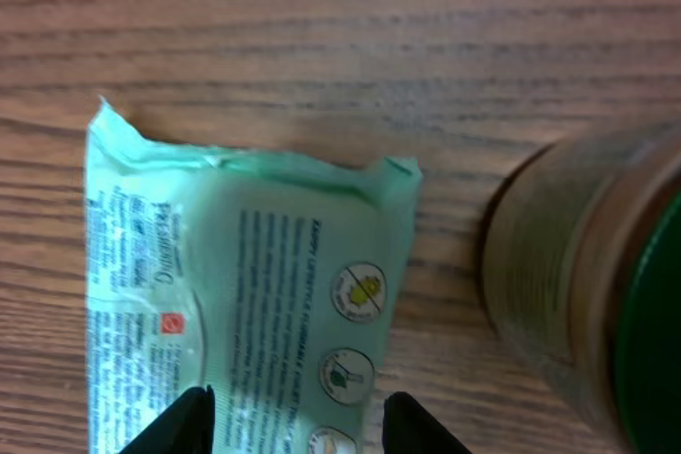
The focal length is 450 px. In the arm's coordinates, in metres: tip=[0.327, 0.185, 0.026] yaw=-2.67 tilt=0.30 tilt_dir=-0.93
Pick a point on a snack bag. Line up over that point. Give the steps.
Snack bag: at (280, 306)
Going straight down, the gripper lands at: (304, 394)
Error right in the image ≈ -0.005 m
Error up in the image ≈ 0.021 m
Image right, in the arm's axes = (cos(yaw), sin(yaw)) = (cos(-2.67), sin(-2.67)) = (-0.891, -0.454)
Image up, in the arm's axes = (-sin(yaw), cos(yaw)) = (0.454, -0.891)
Move = error right × image right + error up × image up = -0.005 × (-0.891, -0.454) + 0.021 × (0.454, -0.891) = (0.014, -0.016) m
New position = tip + move = (0.327, 0.185) + (0.014, -0.016) = (0.341, 0.169) m
Length of the move = √(0.014² + (-0.016)²) = 0.021 m
Lined up already (within 0.02 m)? 0.021 ≥ 0.02, so no
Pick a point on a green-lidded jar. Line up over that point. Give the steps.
Green-lidded jar: at (616, 254)
Going straight down, the gripper lands at: (304, 394)
Error right in the image ≈ 0.045 m
Error up in the image ≈ 0.039 m
Image right, in the arm's axes = (cos(yaw), sin(yaw)) = (cos(-2.67), sin(-2.67)) = (-0.891, -0.454)
Image up, in the arm's axes = (-sin(yaw), cos(yaw)) = (0.454, -0.891)
Move = error right × image right + error up × image up = 0.045 × (-0.891, -0.454) + 0.039 × (0.454, -0.891) = (-0.022, -0.055) m
New position = tip + move = (0.327, 0.185) + (-0.022, -0.055) = (0.305, 0.130) m
Length of the move = √((-0.022)² + (-0.055)²) = 0.059 m
Lined up already (within 0.02 m)? 0.059 ≥ 0.02, so no
